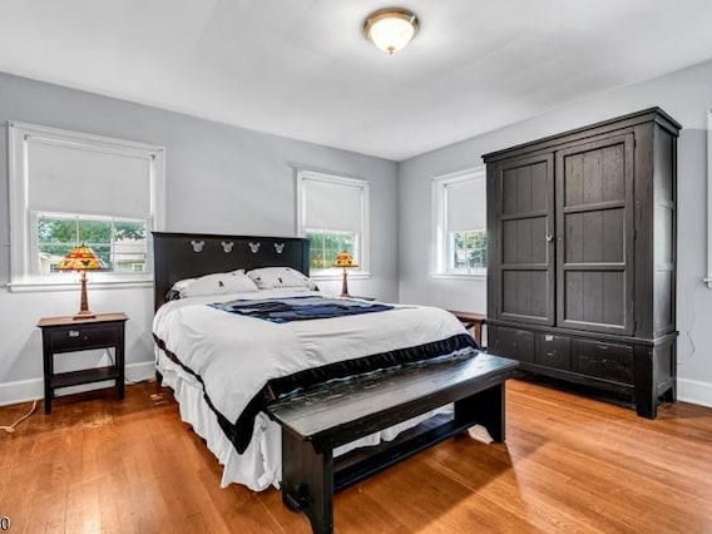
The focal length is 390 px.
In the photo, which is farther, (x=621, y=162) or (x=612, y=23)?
(x=621, y=162)

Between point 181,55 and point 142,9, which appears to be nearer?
point 142,9

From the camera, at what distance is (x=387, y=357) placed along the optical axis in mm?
2208

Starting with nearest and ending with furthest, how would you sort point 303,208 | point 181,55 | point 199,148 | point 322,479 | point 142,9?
point 322,479 < point 142,9 < point 181,55 < point 199,148 < point 303,208

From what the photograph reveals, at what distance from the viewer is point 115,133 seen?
3.45 metres

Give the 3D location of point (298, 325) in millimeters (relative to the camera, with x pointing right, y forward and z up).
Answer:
(-308, 2093, -312)

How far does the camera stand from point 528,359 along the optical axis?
3.46 metres

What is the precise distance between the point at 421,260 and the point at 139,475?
4069 millimetres

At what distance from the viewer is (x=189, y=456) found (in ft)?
7.19

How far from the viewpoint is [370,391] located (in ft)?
6.25

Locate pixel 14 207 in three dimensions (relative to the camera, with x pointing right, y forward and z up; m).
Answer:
(-2.70, 3.01, 0.47)

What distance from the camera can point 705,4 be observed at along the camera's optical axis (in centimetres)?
231

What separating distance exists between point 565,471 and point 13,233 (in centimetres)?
413

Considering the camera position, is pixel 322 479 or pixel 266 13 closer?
pixel 322 479

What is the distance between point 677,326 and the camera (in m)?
3.11

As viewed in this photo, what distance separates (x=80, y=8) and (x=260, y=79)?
122 cm

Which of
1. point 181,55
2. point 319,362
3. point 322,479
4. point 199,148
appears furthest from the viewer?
point 199,148

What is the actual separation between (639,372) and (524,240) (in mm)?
1302

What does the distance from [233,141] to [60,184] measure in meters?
1.63

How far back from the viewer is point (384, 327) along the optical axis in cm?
226

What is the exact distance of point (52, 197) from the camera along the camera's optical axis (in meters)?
3.16

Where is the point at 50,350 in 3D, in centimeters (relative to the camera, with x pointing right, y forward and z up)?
(-224, 280, -61)

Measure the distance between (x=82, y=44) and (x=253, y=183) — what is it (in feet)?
6.28
